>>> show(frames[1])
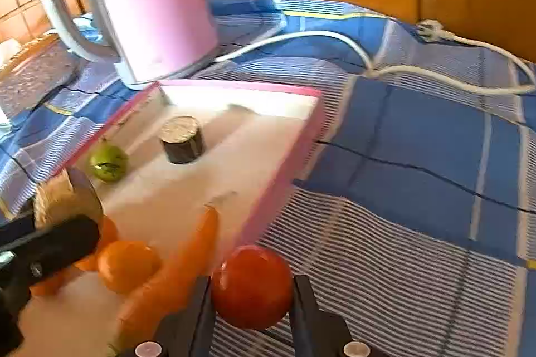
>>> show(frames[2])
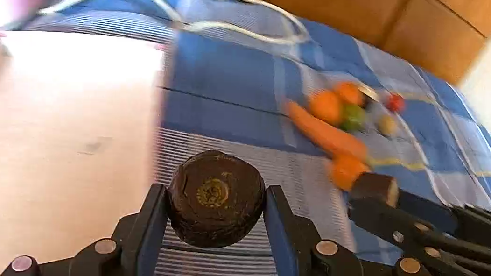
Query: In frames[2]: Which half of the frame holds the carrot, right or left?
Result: right
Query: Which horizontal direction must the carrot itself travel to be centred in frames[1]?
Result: right
